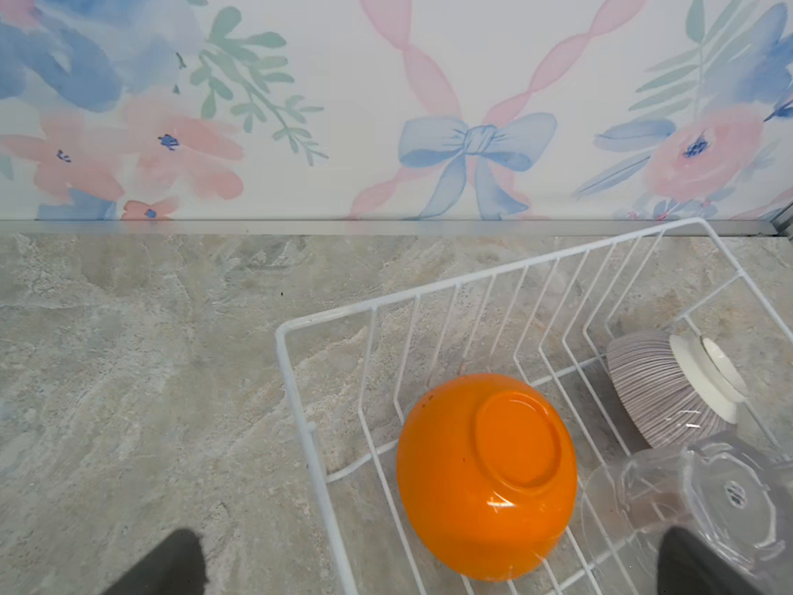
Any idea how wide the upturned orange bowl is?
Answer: approx. 0.103m
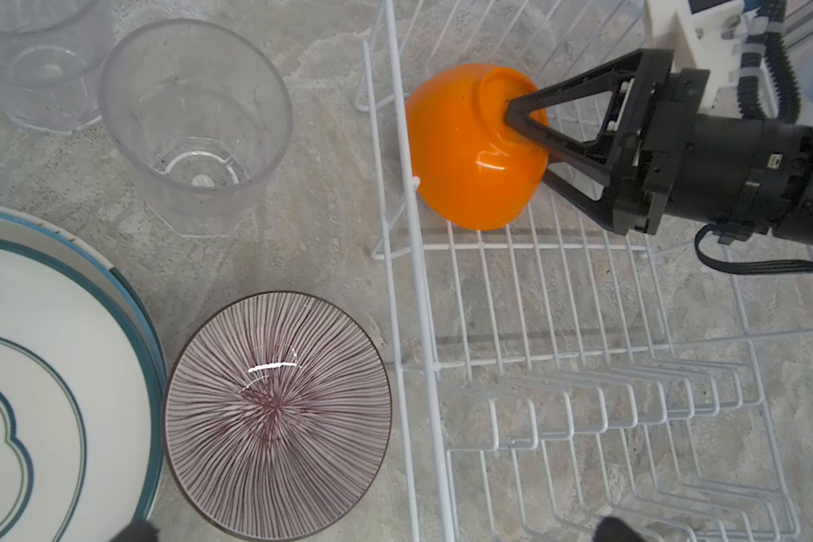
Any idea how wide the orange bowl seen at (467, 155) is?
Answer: approx. 0.074m
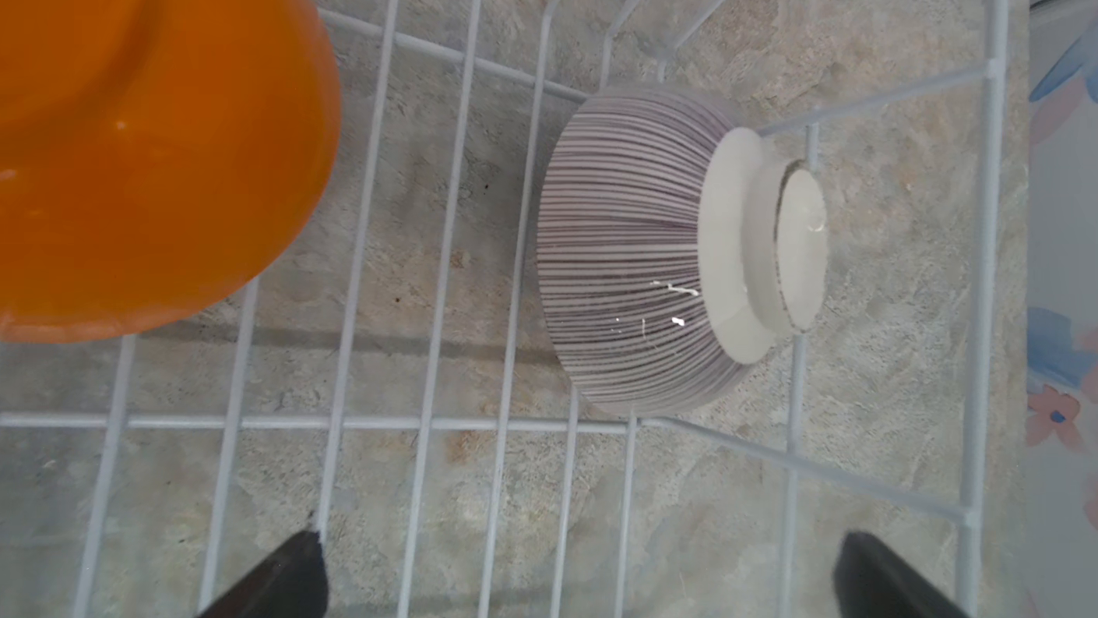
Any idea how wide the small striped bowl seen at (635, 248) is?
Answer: approx. 0.093m
